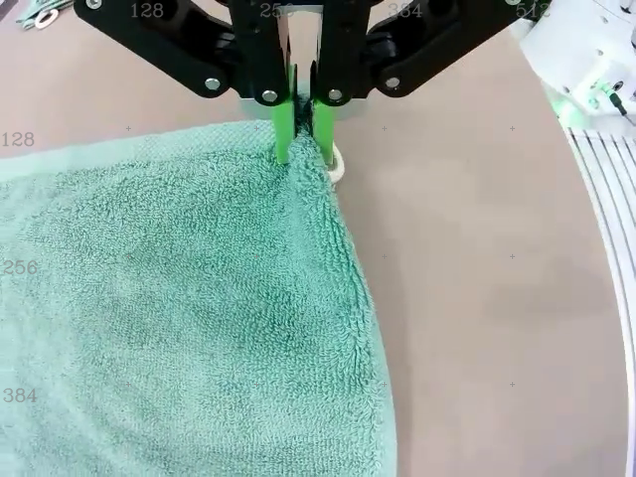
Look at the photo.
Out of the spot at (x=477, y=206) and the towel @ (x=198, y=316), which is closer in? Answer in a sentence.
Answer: In the depth comparison of the spot at (x=477, y=206) and the towel @ (x=198, y=316), the closer one is the towel @ (x=198, y=316).
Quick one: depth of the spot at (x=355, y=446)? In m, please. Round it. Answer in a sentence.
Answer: The z-distance from the camera to the spot at (x=355, y=446) is 0.11 meters.
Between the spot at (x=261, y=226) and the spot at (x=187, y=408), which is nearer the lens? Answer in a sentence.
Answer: Between the spot at (x=187, y=408) and the spot at (x=261, y=226), the one closer to the camera is the spot at (x=187, y=408).
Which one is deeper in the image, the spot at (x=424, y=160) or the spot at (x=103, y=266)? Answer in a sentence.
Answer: Between the spot at (x=103, y=266) and the spot at (x=424, y=160), the more distant from the lens is the spot at (x=424, y=160).
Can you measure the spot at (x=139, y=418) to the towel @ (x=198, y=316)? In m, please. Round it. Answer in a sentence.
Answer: The actual distance between the spot at (x=139, y=418) and the towel @ (x=198, y=316) is close to 0.05 meters.
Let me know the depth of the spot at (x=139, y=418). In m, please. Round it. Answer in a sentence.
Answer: In this image, the depth of the spot at (x=139, y=418) is roughly 0.12 meters.
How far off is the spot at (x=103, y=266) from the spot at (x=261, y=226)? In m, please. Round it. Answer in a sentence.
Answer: Measured in 3D, the distance from the spot at (x=261, y=226) to the spot at (x=103, y=266) is 0.07 meters.
